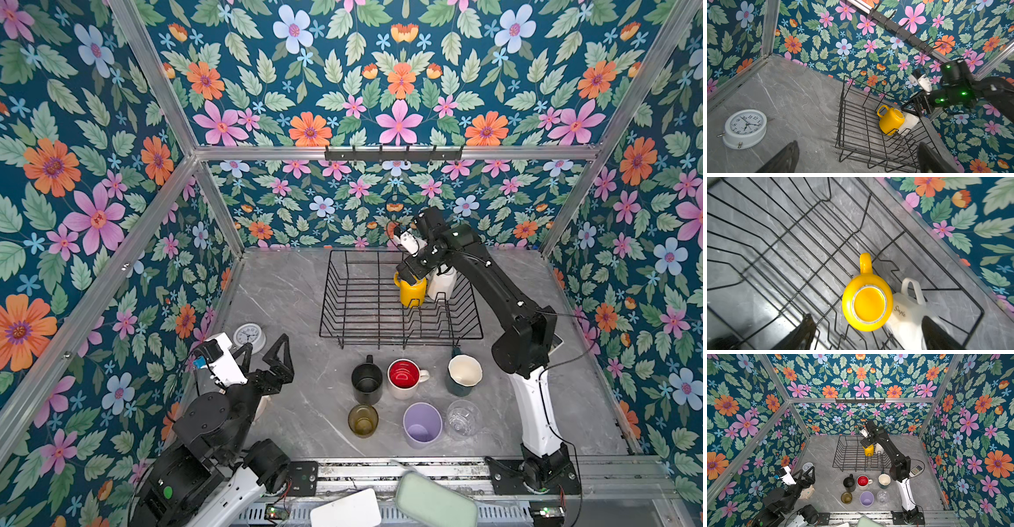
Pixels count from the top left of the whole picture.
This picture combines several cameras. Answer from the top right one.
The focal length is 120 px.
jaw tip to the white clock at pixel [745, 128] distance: 0.36 meters.
